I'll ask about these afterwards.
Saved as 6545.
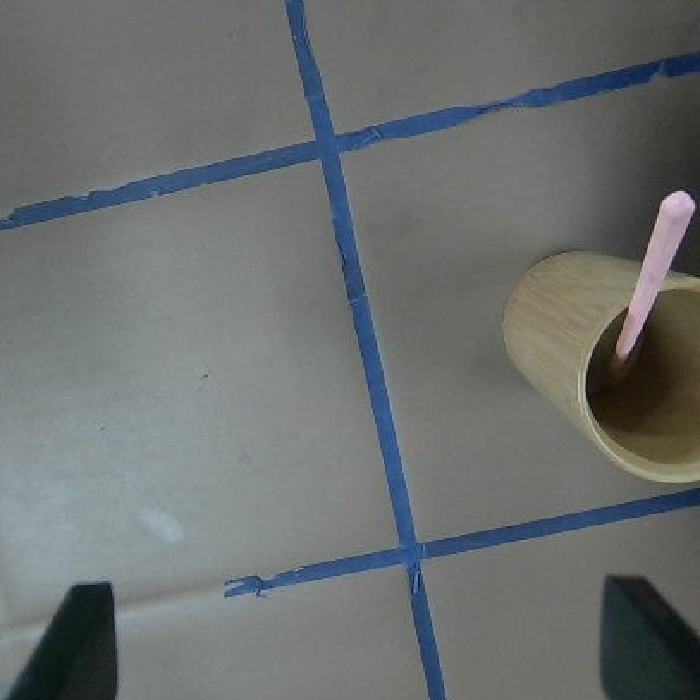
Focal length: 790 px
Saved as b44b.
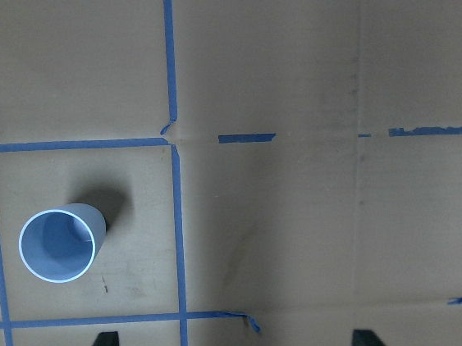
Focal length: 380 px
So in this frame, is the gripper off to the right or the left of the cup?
Right
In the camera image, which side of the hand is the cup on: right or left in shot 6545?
Right
